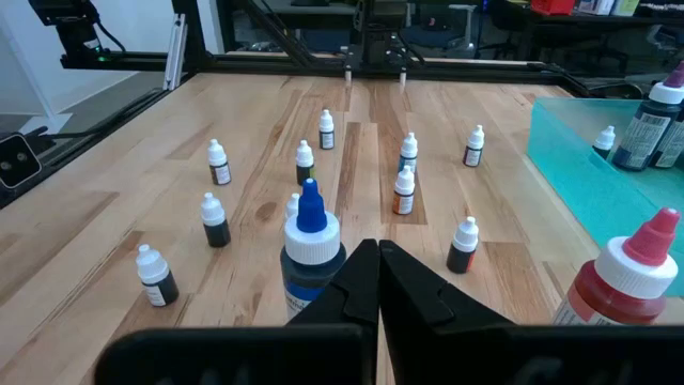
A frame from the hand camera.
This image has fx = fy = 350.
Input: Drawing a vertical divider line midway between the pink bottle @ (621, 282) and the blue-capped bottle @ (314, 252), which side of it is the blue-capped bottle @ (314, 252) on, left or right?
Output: Left.
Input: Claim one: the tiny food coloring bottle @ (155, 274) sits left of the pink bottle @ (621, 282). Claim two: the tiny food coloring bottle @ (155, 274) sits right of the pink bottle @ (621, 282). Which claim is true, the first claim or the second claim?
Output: The first claim.
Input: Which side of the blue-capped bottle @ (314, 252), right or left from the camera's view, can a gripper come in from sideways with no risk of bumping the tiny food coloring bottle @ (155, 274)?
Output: Right.
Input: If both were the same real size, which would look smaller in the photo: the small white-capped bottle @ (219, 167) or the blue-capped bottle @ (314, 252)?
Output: The small white-capped bottle.
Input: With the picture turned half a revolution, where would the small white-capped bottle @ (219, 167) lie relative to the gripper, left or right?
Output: Right.
